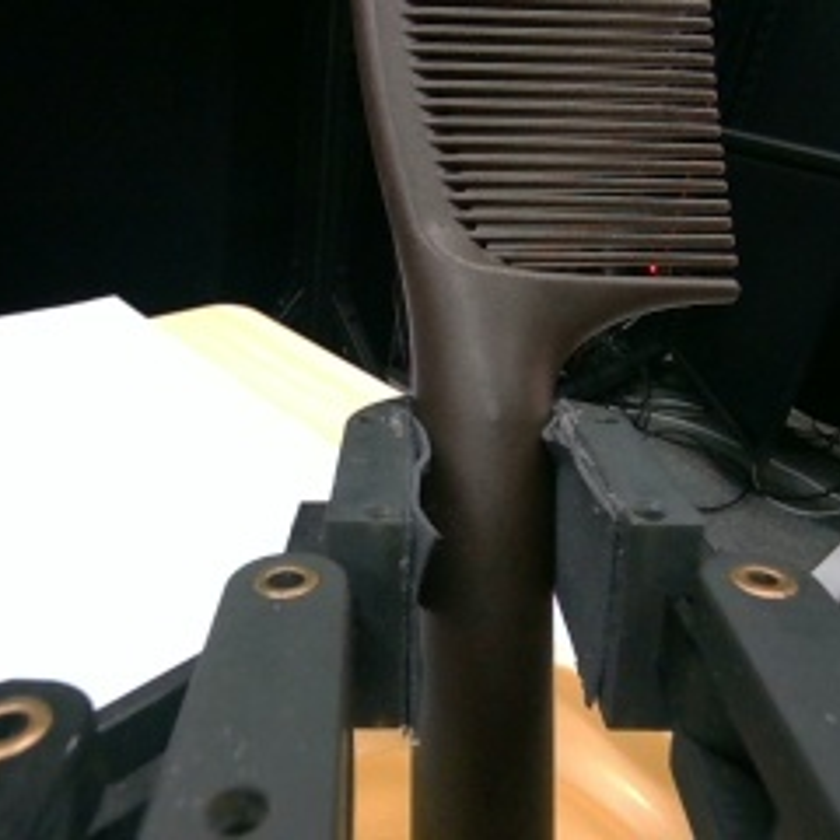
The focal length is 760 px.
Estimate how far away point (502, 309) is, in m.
0.083
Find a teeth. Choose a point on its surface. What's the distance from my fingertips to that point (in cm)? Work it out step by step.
Where the fingertips would meet: pixel (478, 463), depth ≈ 11.2 cm
Teeth: pixel (561, 82), depth ≈ 8.8 cm
Ahead = object depth - fingertip depth = 8.8 - 11.2 = -2.4 cm
Right of the fingertips ≈ 0.8 cm
Down from the fingertips ≈ -4.6 cm
Distance = sqrt(ahead^2 + right^2 + down^2) = sqrt((-2.4)^2 + 0.8^2 + (-4.6)^2) = 5.2 cm
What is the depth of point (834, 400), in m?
1.684
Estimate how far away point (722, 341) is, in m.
1.618
